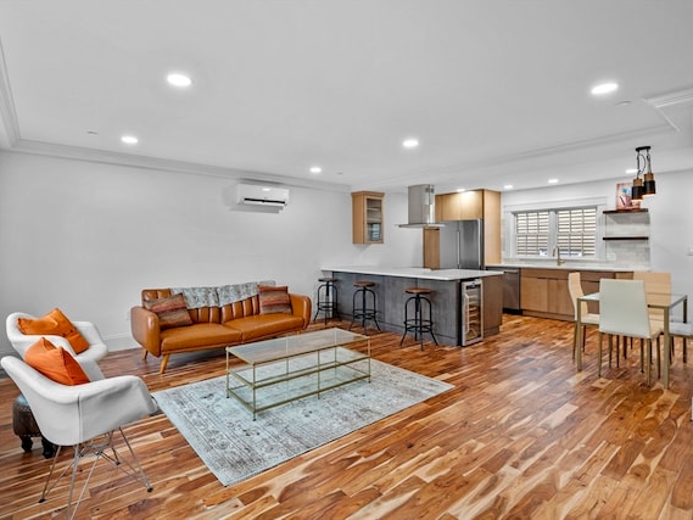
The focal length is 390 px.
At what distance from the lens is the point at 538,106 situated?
3253 millimetres

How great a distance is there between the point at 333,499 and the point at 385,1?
251 cm

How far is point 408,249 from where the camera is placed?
8.50 metres

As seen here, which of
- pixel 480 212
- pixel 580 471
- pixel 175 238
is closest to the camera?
pixel 580 471

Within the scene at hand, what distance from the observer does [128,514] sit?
1920 millimetres

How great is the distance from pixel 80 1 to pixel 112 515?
2489 mm

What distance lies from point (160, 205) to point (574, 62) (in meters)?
4.76

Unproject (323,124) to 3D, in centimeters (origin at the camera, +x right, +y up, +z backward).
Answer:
(-22, 128, -369)

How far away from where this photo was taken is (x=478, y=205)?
7.75m

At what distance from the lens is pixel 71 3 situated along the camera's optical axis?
1799mm

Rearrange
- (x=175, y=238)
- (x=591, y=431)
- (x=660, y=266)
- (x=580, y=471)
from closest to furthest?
(x=580, y=471) < (x=591, y=431) < (x=175, y=238) < (x=660, y=266)

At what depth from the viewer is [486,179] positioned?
635 cm

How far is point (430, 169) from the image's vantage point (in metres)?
5.85

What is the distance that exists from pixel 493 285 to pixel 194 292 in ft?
13.8

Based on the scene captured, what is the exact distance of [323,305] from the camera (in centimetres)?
711

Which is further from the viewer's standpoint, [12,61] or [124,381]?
[12,61]

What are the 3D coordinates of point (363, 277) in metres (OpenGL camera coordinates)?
(0.28, -0.29, -6.65)

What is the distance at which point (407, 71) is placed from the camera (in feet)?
8.45

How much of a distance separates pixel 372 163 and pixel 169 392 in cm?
375

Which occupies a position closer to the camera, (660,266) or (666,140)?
(666,140)

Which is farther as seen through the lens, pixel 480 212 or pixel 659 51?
pixel 480 212

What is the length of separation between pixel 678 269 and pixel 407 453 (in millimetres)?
5999

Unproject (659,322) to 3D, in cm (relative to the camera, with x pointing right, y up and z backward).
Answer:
(320, -64, -413)
